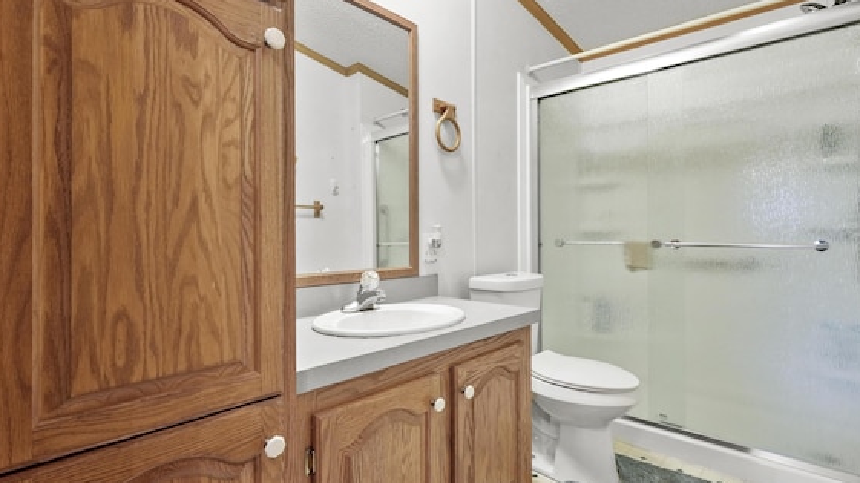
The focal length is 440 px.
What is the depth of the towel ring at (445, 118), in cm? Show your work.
Opposite edges: (445, 101), (450, 153)
True size ≈ 23.3 cm
Size in the image = sqrt((450 - 445)^2 + (153 - 101)^2) = 52 px
Depth = focal length * true size / size in the image = 440 * 23.3 / 52 = 197.2 cm
